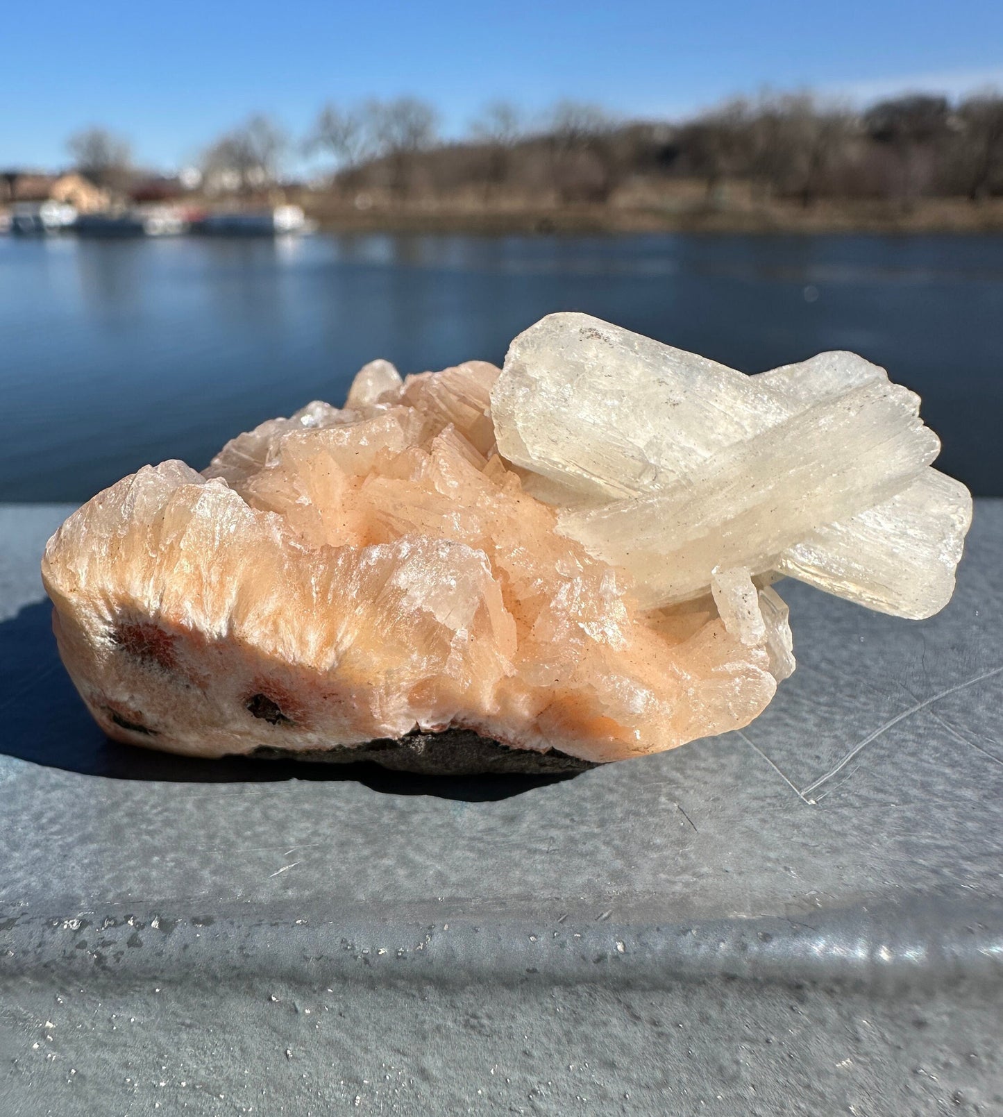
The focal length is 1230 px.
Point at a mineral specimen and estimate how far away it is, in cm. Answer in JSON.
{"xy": [505, 555], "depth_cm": 10.9}
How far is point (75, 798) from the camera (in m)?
0.111
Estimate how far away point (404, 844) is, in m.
0.105
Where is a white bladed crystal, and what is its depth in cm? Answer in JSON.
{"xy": [729, 468], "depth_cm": 11.0}
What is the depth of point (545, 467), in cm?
11.3
